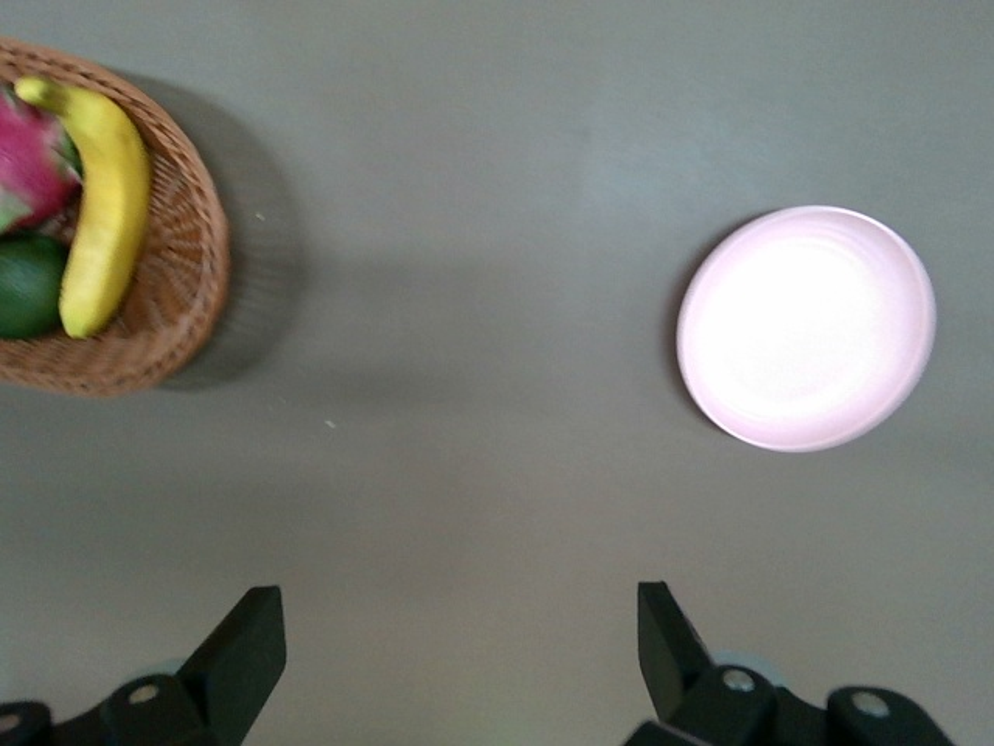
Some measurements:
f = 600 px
[INFO] the smooth yellow banana distance along gripper axis: 300 mm
[INFO] wrist image vertical delta from the gripper's centerline to the pink plate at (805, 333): 56 mm up
[INFO] the pink plate lateral position vs fingertips: 265 mm right
[INFO] the smooth yellow banana above/below tool axis (wrist cam): 120 mm up
[INFO] fingertip advance needed to reach the pink plate: 336 mm
